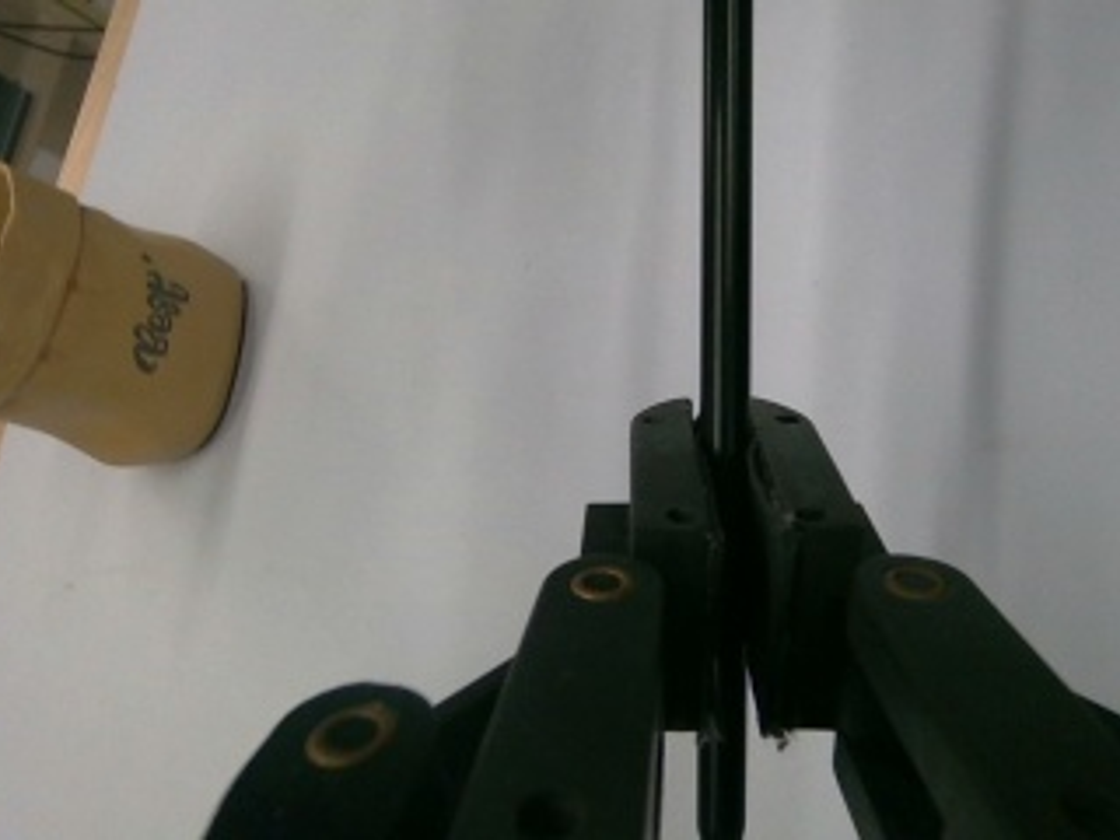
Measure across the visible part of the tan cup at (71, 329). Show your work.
Actual size ~ 7.0 cm
Edge pixels: (31, 426), (116, 222)
Size in pixels = sqrt((116 - 31)**2 + (426 - 222)**2) = 221 px
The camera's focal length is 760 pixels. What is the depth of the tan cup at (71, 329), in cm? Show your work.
Depth = focal length * actual size / size in pixels = 760 * 7.0 / 221 = 24.1 cm
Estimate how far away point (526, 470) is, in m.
0.200
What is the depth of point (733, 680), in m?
0.087
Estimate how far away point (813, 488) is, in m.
0.080
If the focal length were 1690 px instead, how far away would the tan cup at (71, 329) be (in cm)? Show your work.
Depth = focal length * actual size / size in pixels = 1690 * 7.0 / 221 = 53.5 cm
